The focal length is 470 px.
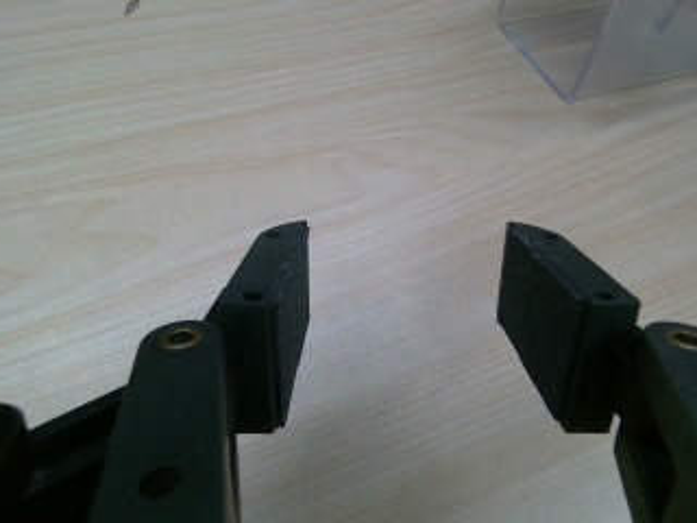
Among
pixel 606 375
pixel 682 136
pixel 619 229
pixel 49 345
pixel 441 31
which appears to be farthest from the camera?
pixel 441 31

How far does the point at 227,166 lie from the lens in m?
0.18

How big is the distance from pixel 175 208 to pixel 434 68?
5.16 inches

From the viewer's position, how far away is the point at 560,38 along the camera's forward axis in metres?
0.23

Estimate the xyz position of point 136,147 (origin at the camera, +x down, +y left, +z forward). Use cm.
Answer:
(-4.4, 8.1, 18.5)

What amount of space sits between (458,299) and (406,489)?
0.06 m

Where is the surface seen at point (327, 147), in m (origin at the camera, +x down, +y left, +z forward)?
(-0.045, 0.008, 0.188)

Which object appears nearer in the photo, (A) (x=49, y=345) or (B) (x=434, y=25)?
(A) (x=49, y=345)

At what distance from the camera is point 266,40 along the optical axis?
0.735 ft

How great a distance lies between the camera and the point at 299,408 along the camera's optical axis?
0.438ft

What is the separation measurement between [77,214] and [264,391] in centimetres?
12.2

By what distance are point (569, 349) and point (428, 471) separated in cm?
6.5

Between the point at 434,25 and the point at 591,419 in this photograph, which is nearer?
the point at 591,419

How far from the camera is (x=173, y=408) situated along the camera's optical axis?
0.198 ft

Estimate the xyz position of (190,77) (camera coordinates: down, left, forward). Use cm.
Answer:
(-8.0, 6.8, 20.8)

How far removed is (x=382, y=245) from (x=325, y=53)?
10.9 cm

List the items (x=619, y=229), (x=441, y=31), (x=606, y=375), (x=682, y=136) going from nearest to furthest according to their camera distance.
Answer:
(x=606, y=375) < (x=619, y=229) < (x=682, y=136) < (x=441, y=31)

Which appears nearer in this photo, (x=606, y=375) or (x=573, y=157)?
(x=606, y=375)

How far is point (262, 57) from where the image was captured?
0.711ft

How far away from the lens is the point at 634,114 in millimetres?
204

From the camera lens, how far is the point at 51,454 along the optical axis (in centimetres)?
6.7

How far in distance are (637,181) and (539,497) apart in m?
0.13

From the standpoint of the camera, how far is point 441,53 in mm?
223
